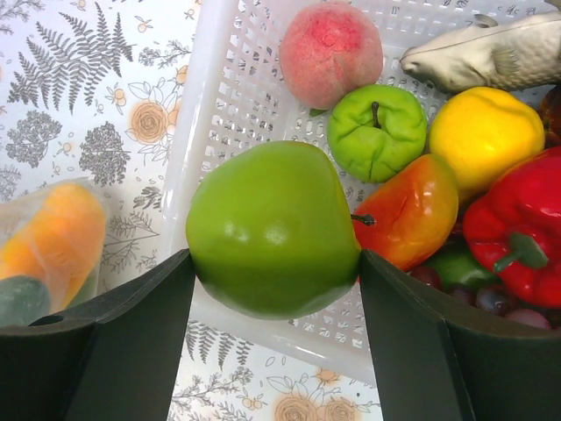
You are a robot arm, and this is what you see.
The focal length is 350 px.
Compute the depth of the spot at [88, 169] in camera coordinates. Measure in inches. about 13.8in
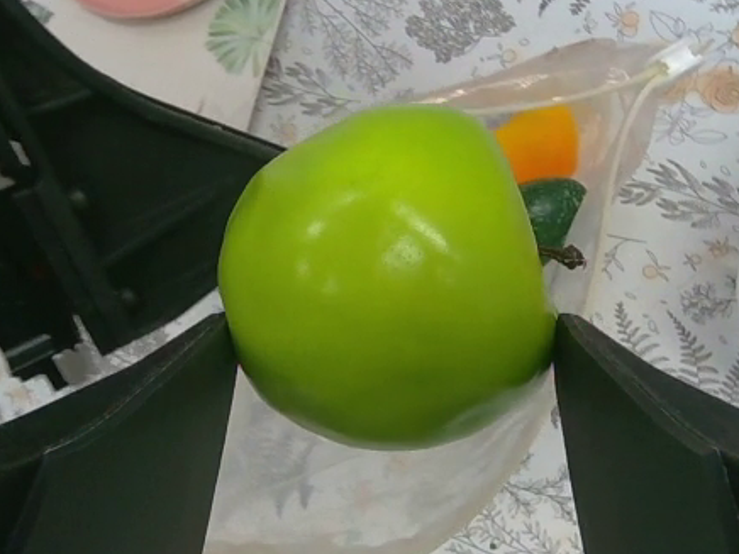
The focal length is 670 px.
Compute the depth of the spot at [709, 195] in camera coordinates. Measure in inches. about 15.6in
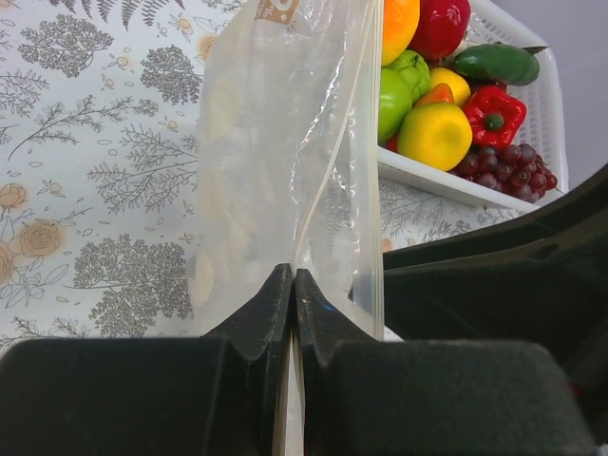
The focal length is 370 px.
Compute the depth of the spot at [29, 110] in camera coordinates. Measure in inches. about 12.0in
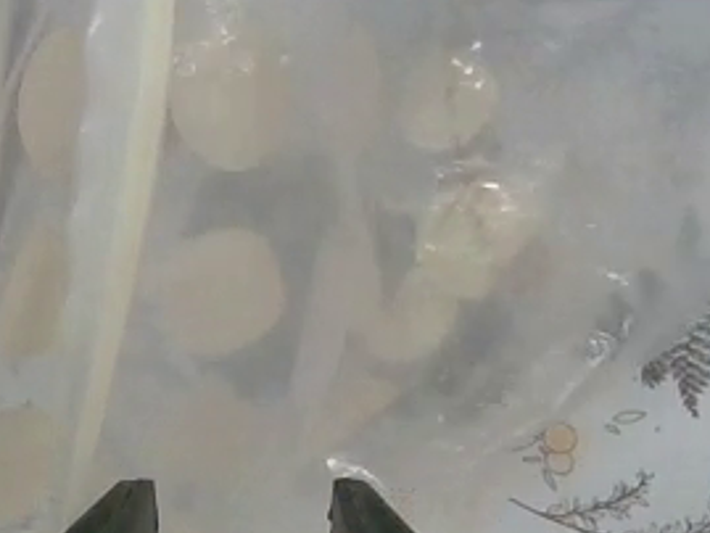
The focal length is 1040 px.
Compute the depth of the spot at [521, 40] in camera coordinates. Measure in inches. about 13.3in
